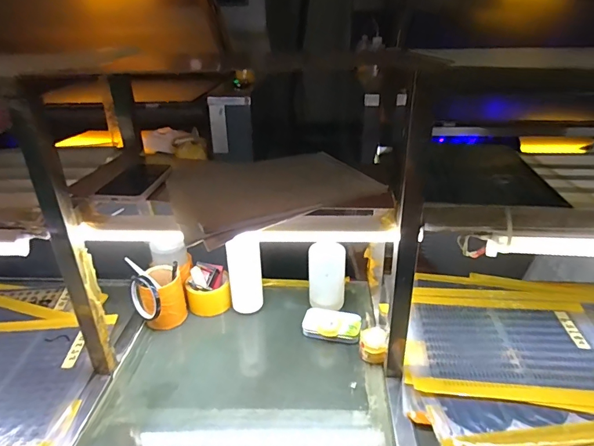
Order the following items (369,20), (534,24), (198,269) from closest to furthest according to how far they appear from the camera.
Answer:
(198,269) → (534,24) → (369,20)

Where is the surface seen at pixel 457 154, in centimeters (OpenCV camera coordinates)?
(29.4, -12.5, 76.4)

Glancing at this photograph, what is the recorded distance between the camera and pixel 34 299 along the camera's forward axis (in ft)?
3.023

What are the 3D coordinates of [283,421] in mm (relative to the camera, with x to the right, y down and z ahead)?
(-21, 312, 655)

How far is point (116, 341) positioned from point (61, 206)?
1.082 feet

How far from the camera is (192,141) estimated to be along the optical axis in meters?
1.854

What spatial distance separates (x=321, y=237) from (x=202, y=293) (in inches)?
10.85

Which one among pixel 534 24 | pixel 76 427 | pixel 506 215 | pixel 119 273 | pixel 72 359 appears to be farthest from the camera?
pixel 534 24

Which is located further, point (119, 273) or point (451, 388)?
point (119, 273)

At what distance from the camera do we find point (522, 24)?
1854 mm

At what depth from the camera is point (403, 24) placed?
1834 mm

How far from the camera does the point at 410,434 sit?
0.633 metres

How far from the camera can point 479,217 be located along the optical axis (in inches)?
23.04

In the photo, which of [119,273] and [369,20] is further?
[369,20]

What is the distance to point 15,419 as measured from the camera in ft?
2.091

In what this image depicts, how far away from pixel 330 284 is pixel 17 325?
0.640m

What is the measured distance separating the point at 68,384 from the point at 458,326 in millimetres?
725

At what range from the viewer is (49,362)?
0.743 m

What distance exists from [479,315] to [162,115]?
4.496ft

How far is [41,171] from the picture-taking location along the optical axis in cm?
57.8

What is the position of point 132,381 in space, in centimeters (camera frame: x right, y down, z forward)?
(-28.7, 27.6, 72.7)

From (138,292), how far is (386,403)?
0.507m

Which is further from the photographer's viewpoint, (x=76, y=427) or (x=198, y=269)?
(x=198, y=269)
